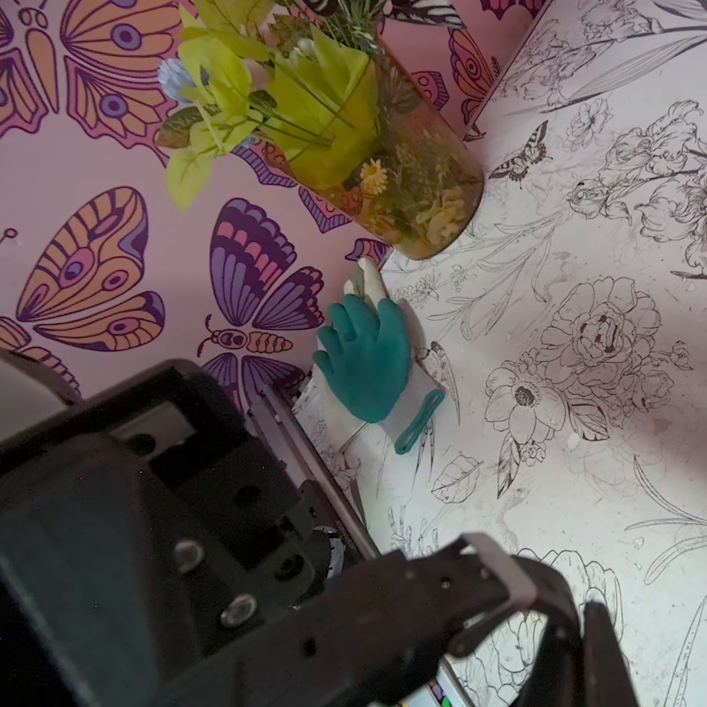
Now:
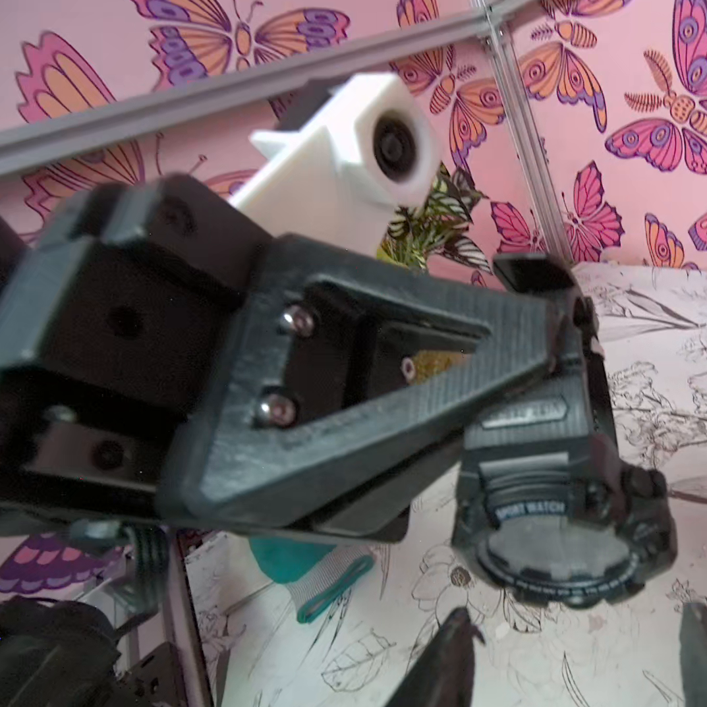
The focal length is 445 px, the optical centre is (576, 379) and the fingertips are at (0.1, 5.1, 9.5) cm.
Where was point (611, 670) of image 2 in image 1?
[681, 465]
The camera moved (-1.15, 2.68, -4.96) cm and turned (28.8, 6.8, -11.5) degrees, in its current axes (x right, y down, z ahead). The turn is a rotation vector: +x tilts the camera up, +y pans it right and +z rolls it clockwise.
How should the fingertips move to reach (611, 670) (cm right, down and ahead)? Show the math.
In image 1: (681, 465)
Lens distortion: small, but non-square pixels can throw off triangulation
Depth by eye ≈ 28.8 cm
Right of the camera ≈ 2.3 cm
Down from the camera ≈ 17.6 cm
From the fingertips = (right, down, depth) − fingertips = (2.3, 17.6, 28.8) − (0.1, 5.1, 9.5) = (2.2, 12.5, 19.3) cm
Between the fingers? no
